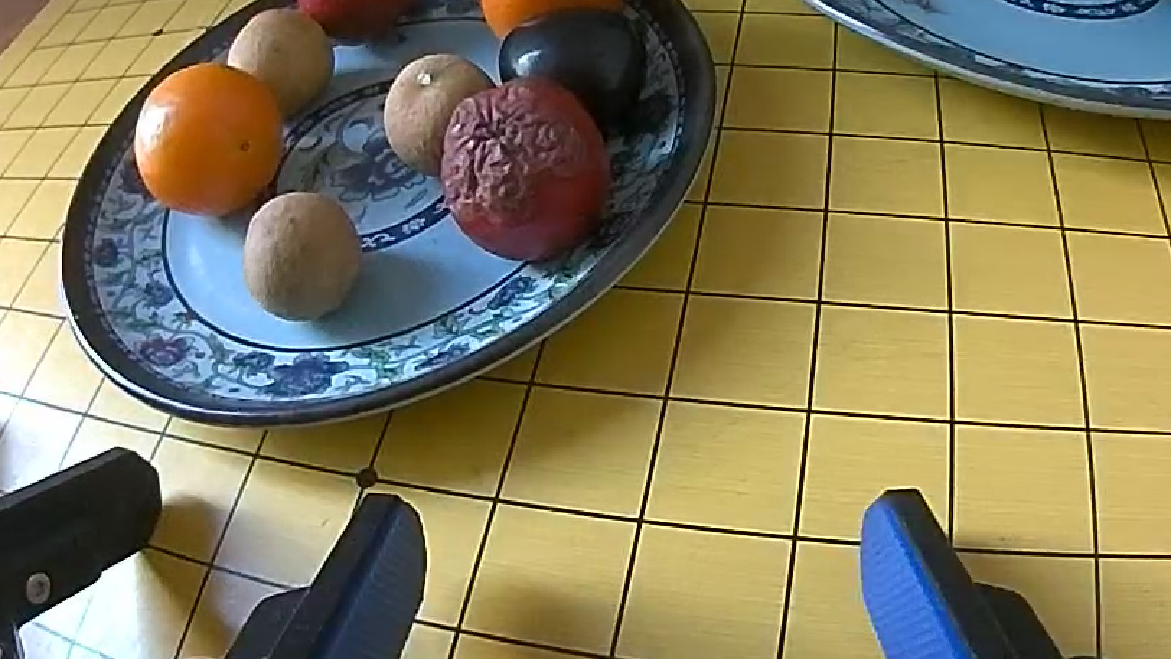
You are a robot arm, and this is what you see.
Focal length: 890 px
If the image were mirrored left-to-right, which side would the orange near column 208, row 140 be on relative to the wrinkled red fruit near column 528, row 173, left or right? right
To push the fruit plate near column 159, row 309 off the nearer of the photo's left and right edges, which side of it do I poke, right or left? right
If the orange near column 208, row 140 and the wrinkled red fruit near column 528, row 173 got mixed up and traded places, where would the orange near column 208, row 140 sit relative to the wrinkled red fruit near column 528, row 173 afterward, left or right? right
